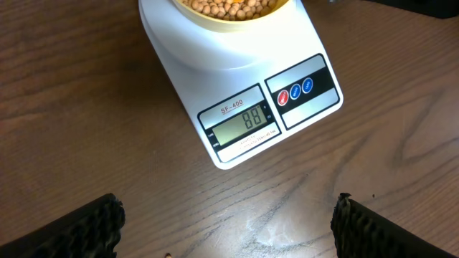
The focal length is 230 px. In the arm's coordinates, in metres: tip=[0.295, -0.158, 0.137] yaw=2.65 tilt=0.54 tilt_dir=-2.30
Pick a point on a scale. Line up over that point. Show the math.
Scale: at (252, 77)
Spot straight below the gripper: (211, 172)
Gap right in the picture: about 0.038 m
Gap up in the picture: about 0.092 m
Picture right, in the arm's axes = (cos(yaw), sin(yaw)) = (cos(2.65), sin(2.65)) = (-0.882, 0.472)
Picture up, in the arm's axes = (-sin(yaw), cos(yaw)) = (-0.472, -0.882)
Move = gap right * picture right + gap up * picture up = 0.038 * (-0.882, 0.472) + 0.092 * (-0.472, -0.882) = (-0.077, -0.063) m
Goal = tip + move = (0.295, -0.158) + (-0.077, -0.063) = (0.218, -0.221) m
Distance to move = sqrt((-0.077)^2 + (-0.063)^2) = 0.099 m
Lined up to begin with (within 0.02 m)? 0.099 >= 0.02, so no
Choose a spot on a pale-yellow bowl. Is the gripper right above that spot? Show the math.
Pale-yellow bowl: at (219, 25)
Spot straight below the gripper: (211, 172)
Gap right in the picture: about 0.001 m
Gap up in the picture: about 0.115 m
Picture right, in the arm's axes = (cos(yaw), sin(yaw)) = (cos(2.65), sin(2.65)) = (-0.882, 0.472)
Picture up, in the arm's axes = (-sin(yaw), cos(yaw)) = (-0.472, -0.882)
Move = gap right * picture right + gap up * picture up = 0.001 * (-0.882, 0.472) + 0.115 * (-0.472, -0.882) = (-0.055, -0.101) m
Goal = tip + move = (0.295, -0.158) + (-0.055, -0.101) = (0.240, -0.259) m
Distance to move = sqrt((-0.055)^2 + (-0.101)^2) = 0.115 m
Lined up (within 0.02 m)? 0.115 >= 0.02, so no
